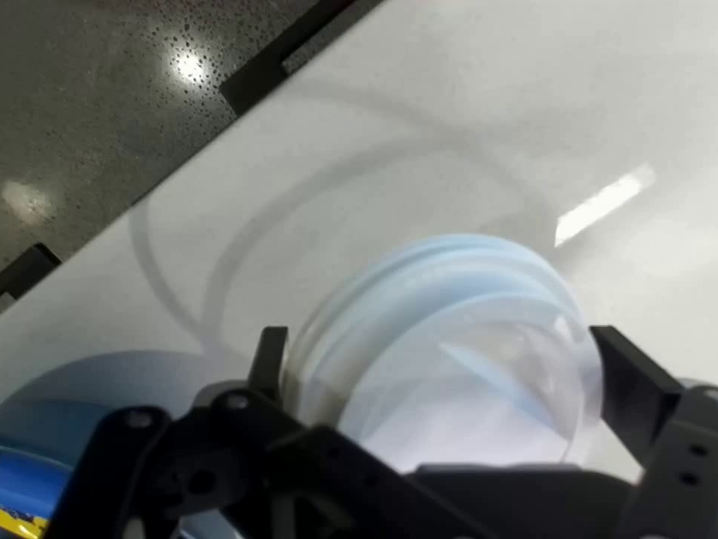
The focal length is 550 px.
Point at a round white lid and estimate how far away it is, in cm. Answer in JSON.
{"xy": [440, 325], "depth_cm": 12.8}
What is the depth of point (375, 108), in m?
0.179
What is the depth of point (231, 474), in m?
0.115
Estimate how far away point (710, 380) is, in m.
0.208
